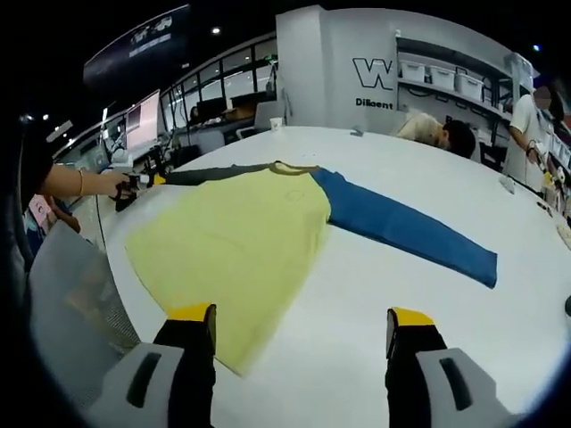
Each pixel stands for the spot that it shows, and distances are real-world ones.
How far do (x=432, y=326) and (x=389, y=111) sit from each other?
2.790 m

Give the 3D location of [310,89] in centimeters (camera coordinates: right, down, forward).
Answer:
(20.4, -185.0, 213.0)

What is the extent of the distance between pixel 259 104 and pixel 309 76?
2.656ft

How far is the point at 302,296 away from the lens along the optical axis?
19.5 centimetres

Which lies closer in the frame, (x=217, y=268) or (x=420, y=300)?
(x=420, y=300)

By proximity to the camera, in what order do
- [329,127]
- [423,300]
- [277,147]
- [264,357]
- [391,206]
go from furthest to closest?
[329,127] → [277,147] → [391,206] → [423,300] → [264,357]

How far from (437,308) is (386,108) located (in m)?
2.723

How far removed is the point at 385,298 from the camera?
0.591 ft

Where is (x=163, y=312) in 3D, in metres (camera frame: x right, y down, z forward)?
(-0.163, 0.111, 0.173)

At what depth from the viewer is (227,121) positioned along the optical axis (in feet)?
6.751

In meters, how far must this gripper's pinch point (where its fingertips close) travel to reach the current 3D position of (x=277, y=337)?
0.069

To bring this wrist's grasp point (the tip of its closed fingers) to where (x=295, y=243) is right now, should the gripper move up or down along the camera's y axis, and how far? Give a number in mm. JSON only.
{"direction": "up", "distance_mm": 27}

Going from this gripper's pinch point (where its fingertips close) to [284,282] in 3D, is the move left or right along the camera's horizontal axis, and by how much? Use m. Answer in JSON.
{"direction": "left", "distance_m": 0.024}

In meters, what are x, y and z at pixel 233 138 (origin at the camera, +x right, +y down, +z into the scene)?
(-0.786, -1.075, 2.135)

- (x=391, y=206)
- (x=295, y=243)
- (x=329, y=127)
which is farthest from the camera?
(x=329, y=127)

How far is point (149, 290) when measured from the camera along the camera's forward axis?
0.648ft

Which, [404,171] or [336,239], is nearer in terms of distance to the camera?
[336,239]

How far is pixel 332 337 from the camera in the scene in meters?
0.154

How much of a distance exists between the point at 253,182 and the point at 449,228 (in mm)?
426

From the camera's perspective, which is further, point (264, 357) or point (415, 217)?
point (415, 217)

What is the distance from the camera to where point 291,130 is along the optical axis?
39.38 inches

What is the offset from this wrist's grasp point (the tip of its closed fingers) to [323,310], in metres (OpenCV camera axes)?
(0.018, 0.035, 0.051)

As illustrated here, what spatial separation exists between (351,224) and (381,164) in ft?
1.071

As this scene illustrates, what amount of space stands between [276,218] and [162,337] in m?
0.260

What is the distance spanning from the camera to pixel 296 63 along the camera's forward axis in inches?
76.78

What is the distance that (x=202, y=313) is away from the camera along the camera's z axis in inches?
3.40

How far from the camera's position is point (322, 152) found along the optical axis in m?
0.606
